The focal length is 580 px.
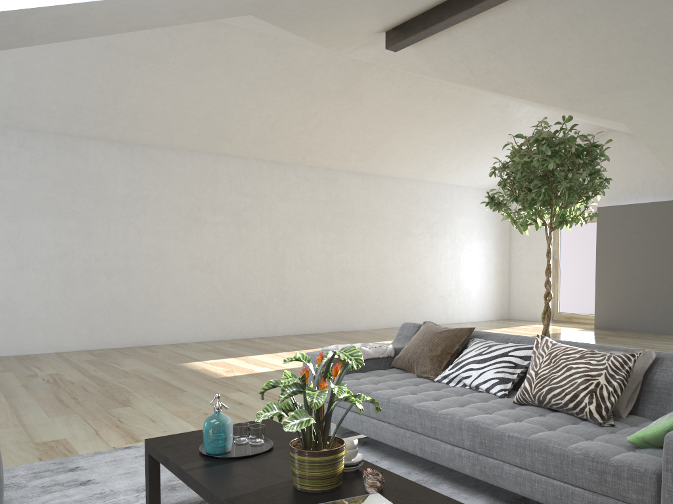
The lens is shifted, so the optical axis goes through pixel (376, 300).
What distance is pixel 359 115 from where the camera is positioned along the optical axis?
27.8 feet

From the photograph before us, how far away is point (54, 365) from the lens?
6.42m

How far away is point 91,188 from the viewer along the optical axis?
7.61 meters

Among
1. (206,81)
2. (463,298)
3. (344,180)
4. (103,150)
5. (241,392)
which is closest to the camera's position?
(241,392)

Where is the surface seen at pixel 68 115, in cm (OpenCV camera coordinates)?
(-373, -224, 706)

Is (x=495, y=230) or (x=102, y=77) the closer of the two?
(x=102, y=77)

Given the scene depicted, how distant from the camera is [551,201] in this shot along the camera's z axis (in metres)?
3.57

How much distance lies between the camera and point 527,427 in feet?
7.99

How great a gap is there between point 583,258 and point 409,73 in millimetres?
5723

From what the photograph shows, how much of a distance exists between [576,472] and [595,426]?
383 millimetres

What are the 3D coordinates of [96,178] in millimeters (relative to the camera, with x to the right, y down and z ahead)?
(-3678, -1595, 7646)

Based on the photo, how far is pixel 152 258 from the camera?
813 cm

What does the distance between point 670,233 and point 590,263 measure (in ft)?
6.34

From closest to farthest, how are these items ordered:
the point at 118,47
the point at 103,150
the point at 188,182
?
1. the point at 118,47
2. the point at 103,150
3. the point at 188,182

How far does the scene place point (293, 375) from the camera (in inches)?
75.7

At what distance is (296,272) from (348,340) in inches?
62.4

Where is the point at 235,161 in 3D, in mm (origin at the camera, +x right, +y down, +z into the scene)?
(-2134, -2096, 8811)

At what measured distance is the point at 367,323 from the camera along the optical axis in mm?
10467

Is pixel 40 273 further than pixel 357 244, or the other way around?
pixel 357 244

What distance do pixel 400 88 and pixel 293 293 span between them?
3602 millimetres

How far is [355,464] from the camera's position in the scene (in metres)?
2.13

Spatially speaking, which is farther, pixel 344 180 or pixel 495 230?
pixel 495 230

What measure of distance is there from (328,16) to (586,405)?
12.3ft
